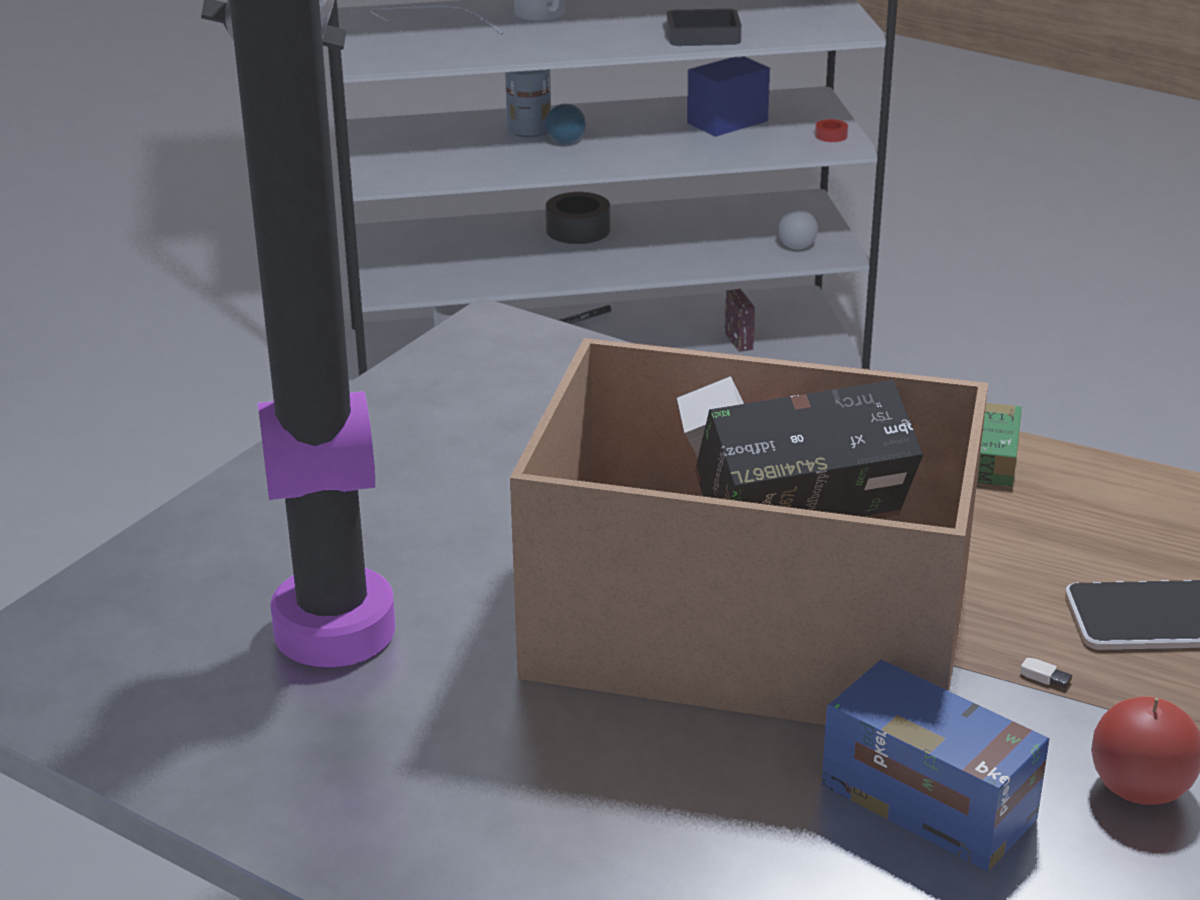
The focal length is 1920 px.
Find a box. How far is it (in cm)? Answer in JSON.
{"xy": [934, 763], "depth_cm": 119.5}
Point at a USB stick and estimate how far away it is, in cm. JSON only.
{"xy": [1045, 673], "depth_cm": 135.7}
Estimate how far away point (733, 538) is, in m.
1.263
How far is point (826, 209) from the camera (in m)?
3.407
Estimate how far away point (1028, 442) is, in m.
1.638
